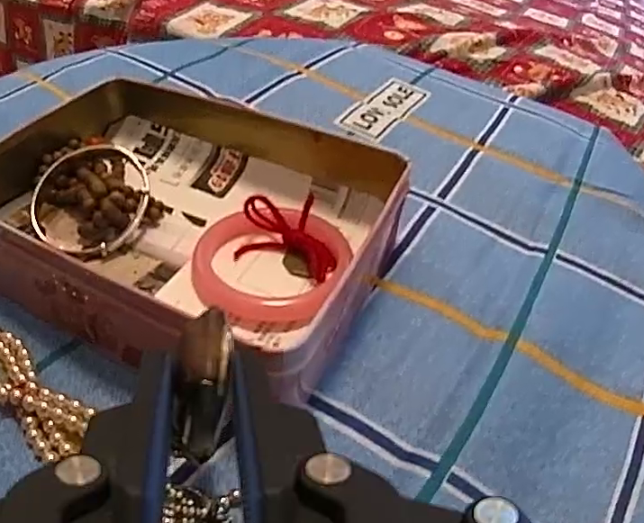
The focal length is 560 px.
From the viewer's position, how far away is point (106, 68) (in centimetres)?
40.6

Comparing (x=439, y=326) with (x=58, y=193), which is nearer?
(x=439, y=326)

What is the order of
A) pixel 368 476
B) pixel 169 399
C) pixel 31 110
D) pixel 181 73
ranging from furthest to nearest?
pixel 181 73, pixel 31 110, pixel 169 399, pixel 368 476

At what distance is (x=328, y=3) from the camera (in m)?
0.619

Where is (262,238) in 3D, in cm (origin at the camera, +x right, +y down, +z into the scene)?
(-3.1, -1.2, 28.8)

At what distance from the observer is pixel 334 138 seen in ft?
0.951

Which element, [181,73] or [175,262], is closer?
[175,262]

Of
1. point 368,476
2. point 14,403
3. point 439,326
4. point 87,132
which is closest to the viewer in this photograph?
point 368,476

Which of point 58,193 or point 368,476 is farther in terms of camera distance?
point 58,193

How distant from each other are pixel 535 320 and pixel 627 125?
32.9cm

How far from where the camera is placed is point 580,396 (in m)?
0.224

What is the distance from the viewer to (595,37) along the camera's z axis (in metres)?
0.752

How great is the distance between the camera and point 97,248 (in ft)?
0.847

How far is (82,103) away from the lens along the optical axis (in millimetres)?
304

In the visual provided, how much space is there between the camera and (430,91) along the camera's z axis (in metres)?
0.432

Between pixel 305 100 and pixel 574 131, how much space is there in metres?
0.219

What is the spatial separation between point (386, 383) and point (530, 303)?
0.306 ft

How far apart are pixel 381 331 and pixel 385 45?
39.2cm

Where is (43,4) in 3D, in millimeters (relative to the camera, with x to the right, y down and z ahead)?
(-390, -377, 664)

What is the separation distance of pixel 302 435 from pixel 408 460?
123 millimetres

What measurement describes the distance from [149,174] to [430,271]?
17.4 centimetres

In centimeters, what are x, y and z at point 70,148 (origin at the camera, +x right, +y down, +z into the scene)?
(-14.7, -6.7, 29.8)

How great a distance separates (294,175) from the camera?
31.5 cm
